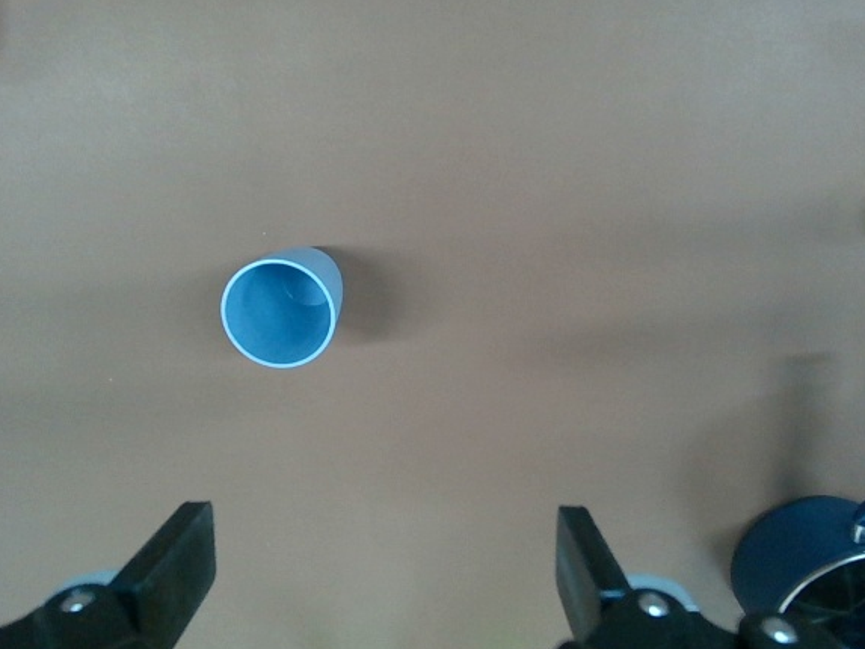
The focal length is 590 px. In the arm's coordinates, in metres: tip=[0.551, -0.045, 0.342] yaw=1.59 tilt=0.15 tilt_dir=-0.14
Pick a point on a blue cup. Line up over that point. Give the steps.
Blue cup: at (283, 298)
Where the gripper would land: (421, 271)
Error right in the picture ≈ -0.117 m
Error up in the picture ≈ -0.020 m
Picture right, in the arm's axes = (cos(yaw), sin(yaw)) = (cos(1.59), sin(1.59)) = (-0.019, 1.000)
Picture up, in the arm's axes = (-sin(yaw), cos(yaw)) = (-1.000, -0.019)
Move = error right * picture right + error up * picture up = -0.117 * (-0.019, 1.000) + (-0.020) * (-1.000, -0.019) = (0.022, -0.117) m
Goal = tip + move = (0.551, -0.045) + (0.022, -0.117) = (0.573, -0.162) m
Distance to move = sqrt(0.022^2 + (-0.117)^2) = 0.119 m
Lined up before moving (within 0.02 m)? 0.119 >= 0.02, so no
